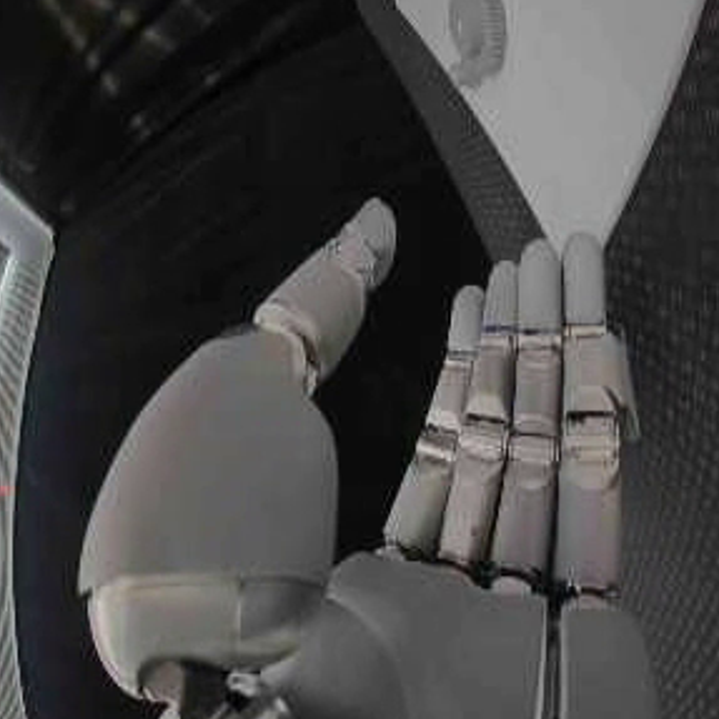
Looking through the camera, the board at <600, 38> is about 9.3 cm away.
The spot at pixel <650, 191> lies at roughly 10.0 cm from the camera.
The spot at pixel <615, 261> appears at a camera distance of 14.0 cm.
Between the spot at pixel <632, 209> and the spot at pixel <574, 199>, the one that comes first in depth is the spot at pixel <632, 209>.
